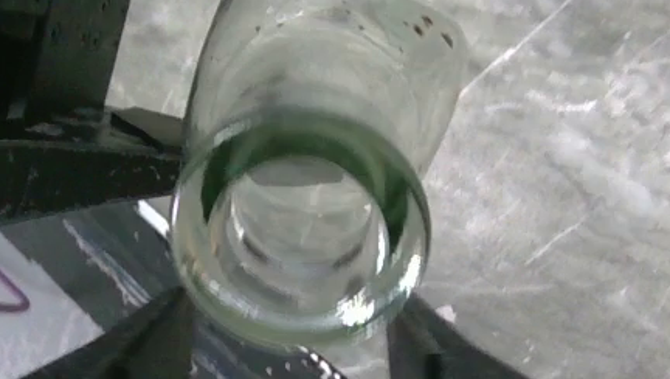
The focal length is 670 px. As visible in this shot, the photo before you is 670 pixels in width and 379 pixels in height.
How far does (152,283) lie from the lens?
0.45m

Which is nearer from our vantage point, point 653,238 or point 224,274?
point 224,274

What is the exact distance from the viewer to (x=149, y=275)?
1.465ft

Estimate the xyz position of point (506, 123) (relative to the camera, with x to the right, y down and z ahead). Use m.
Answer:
(0.074, -0.028, 0.296)

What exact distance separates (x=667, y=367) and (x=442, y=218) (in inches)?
4.47

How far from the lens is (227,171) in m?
0.10

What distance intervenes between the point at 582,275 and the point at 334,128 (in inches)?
8.61

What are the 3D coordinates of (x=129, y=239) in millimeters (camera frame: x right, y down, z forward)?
(-140, 34, 453)

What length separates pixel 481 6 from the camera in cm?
29.3

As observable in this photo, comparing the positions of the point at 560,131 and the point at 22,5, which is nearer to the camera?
the point at 22,5

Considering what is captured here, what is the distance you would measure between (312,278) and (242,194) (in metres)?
0.02

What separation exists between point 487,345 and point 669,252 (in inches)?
3.66

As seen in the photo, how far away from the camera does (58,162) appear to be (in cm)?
14.6

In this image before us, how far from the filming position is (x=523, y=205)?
0.30m

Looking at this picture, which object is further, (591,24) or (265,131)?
(591,24)

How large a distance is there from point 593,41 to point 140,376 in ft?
0.76

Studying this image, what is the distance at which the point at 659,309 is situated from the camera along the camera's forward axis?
0.27 m

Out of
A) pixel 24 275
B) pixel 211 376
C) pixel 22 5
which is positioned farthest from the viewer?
pixel 24 275

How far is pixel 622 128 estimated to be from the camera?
270 mm

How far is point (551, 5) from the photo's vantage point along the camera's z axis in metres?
0.28

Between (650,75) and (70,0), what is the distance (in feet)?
0.68

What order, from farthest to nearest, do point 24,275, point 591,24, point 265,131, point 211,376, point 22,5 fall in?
point 24,275
point 211,376
point 591,24
point 22,5
point 265,131

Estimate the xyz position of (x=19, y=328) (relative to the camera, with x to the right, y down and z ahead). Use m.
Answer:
(-0.269, 0.118, 0.558)
